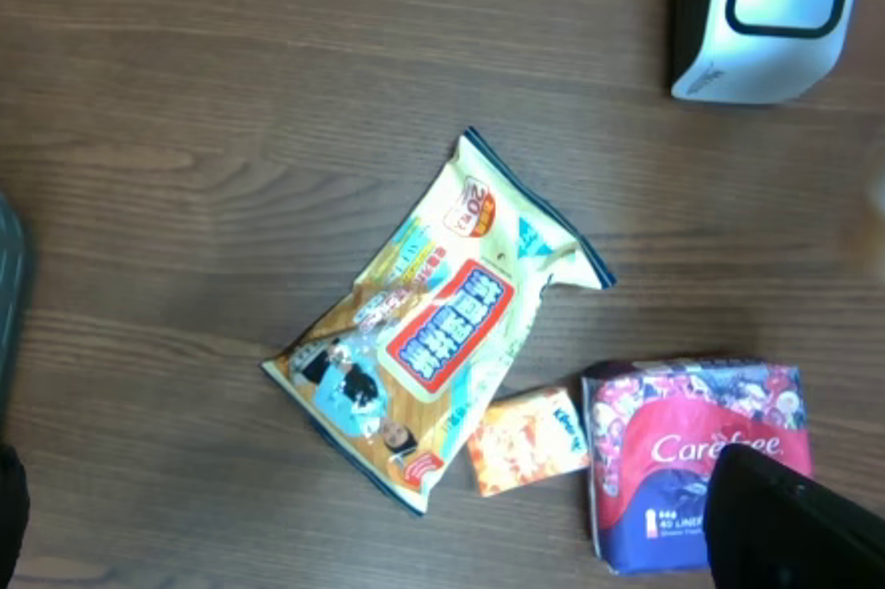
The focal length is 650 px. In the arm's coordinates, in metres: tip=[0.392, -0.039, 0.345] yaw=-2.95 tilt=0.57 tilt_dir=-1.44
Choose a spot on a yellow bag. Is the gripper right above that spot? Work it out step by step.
Yellow bag: at (394, 370)
Going straight down, the gripper lands at: (332, 362)
Gap right in the picture ≈ 0.039 m
Gap up in the picture ≈ -0.004 m
Picture right, in the arm's axes = (cos(yaw), sin(yaw)) = (cos(-2.95), sin(-2.95)) = (-0.982, -0.190)
Picture up, in the arm's axes = (-sin(yaw), cos(yaw)) = (0.190, -0.982)
Move = gap right * picture right + gap up * picture up = 0.039 * (-0.982, -0.190) + (-0.004) * (0.190, -0.982) = (-0.039, -0.003) m
Target = tip + move = (0.392, -0.039) + (-0.039, -0.003) = (0.353, -0.042) m
Length of the move = sqrt((-0.039)^2 + (-0.003)^2) = 0.039 m
Lined up (within 0.02 m)? 0.039 >= 0.02, so no
